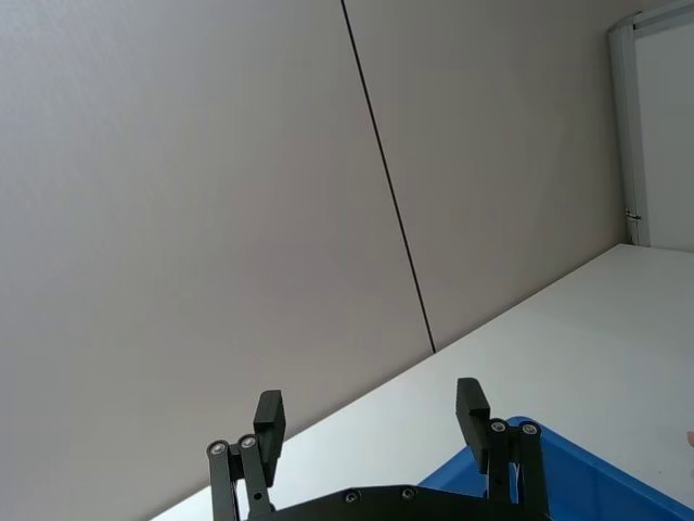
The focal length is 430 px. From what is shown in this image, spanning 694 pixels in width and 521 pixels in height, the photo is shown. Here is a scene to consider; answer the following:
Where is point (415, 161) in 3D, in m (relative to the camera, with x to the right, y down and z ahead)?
(0.087, -0.122, 0.559)

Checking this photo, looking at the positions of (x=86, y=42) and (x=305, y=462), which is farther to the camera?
(x=305, y=462)

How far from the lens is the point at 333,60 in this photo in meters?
0.49

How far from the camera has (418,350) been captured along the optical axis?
60.8 cm

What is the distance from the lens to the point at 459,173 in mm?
592

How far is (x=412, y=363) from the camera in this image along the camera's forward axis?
0.61m

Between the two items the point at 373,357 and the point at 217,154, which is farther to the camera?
the point at 373,357

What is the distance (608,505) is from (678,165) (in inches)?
22.23

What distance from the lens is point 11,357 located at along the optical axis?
39.5cm

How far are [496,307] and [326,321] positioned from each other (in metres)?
0.29

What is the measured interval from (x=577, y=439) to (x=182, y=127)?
0.49m

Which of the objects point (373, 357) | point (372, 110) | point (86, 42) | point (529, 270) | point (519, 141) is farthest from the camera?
point (529, 270)

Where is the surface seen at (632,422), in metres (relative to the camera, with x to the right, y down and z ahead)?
(0.272, 0.161, 0.406)

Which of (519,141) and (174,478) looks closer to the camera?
(174,478)

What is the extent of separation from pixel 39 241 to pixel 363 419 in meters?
0.39

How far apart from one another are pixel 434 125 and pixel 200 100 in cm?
29.4

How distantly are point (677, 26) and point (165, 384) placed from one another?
798 millimetres

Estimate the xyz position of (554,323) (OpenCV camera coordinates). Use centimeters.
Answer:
(28.7, 9.6, 59.3)

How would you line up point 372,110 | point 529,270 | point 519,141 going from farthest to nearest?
point 529,270, point 519,141, point 372,110

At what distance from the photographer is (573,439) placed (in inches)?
16.06

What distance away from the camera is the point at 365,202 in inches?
21.11

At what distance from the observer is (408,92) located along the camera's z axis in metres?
0.54

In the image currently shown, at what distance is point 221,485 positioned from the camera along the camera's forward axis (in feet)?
0.47
